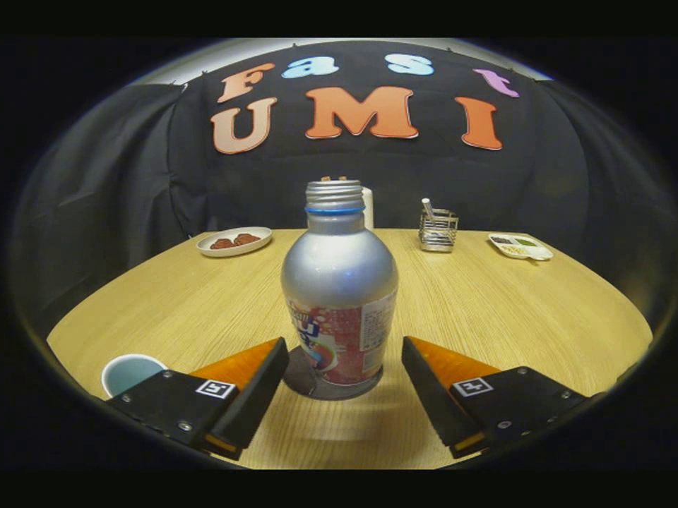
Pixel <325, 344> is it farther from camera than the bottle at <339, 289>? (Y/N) Y
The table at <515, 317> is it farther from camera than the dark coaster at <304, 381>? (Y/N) Y
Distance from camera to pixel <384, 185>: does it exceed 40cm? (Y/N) Y
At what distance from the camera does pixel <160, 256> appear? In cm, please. Its depth is about 56cm.
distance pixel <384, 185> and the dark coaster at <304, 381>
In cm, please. Approximately 71cm.
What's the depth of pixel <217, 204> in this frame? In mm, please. I'd estimate 882mm.
